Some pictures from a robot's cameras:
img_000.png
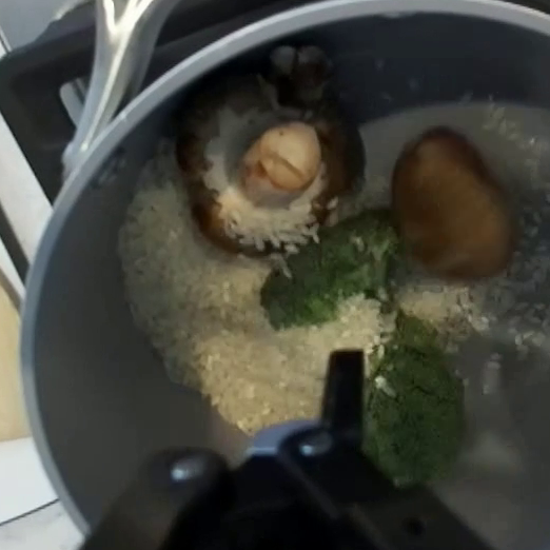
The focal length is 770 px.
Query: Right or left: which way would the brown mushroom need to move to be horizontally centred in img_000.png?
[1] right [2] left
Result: 2
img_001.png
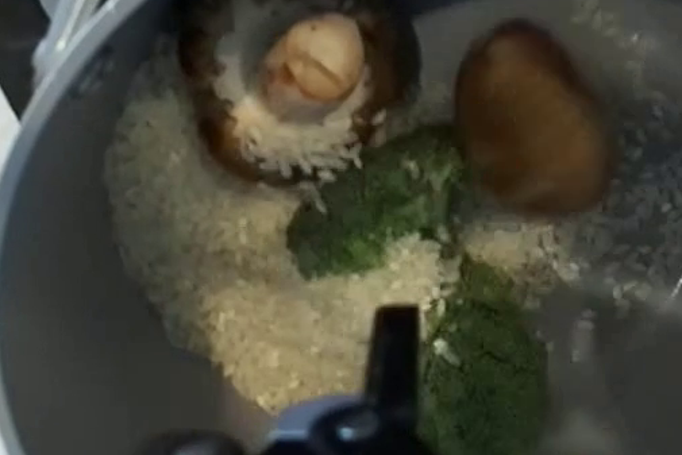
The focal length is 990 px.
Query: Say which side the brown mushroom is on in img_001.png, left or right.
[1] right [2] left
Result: 1
